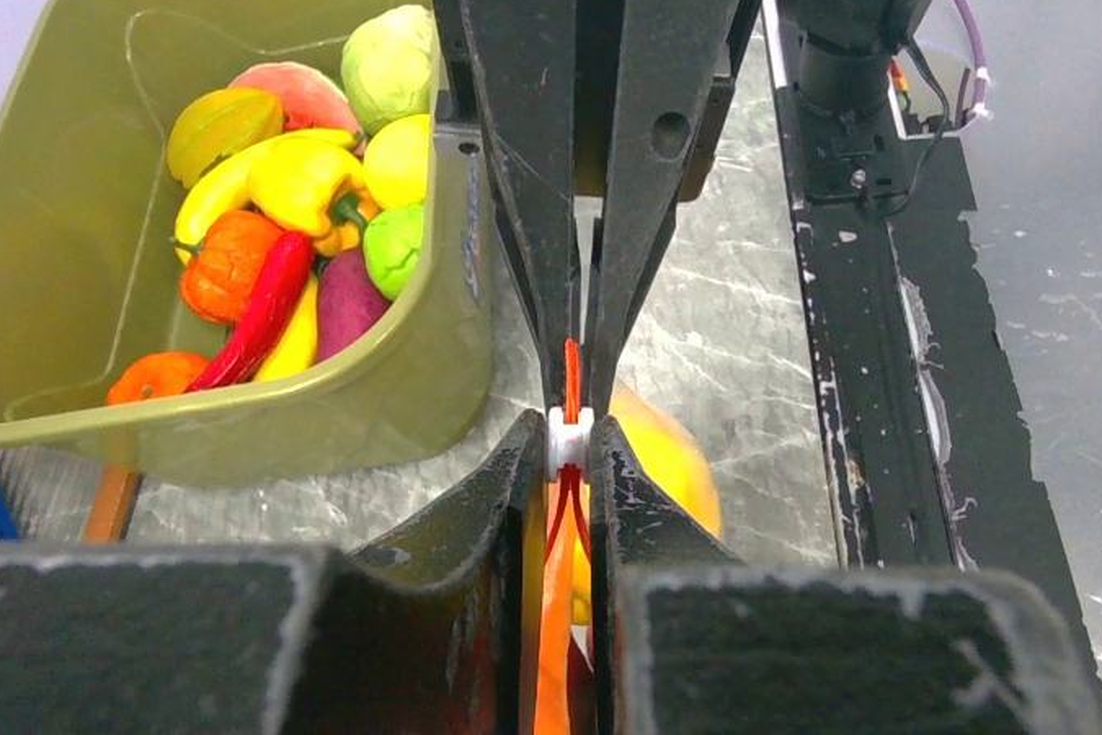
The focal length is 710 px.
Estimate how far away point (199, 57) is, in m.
0.548
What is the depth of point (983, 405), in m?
0.415
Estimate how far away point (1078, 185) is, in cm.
47.3
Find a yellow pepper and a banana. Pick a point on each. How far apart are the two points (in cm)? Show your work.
Yellow pepper: at (307, 180), depth ≈ 46.6 cm
Banana: at (216, 195), depth ≈ 49.8 cm
Difference across the image ≈ 7.9 cm
Depth difference = 49.8 − 46.6 = 3.2 cm
Straight-line distance = √(difference across the image² + depth difference²) = √(7.9² + 3.2²) = 8.5 cm
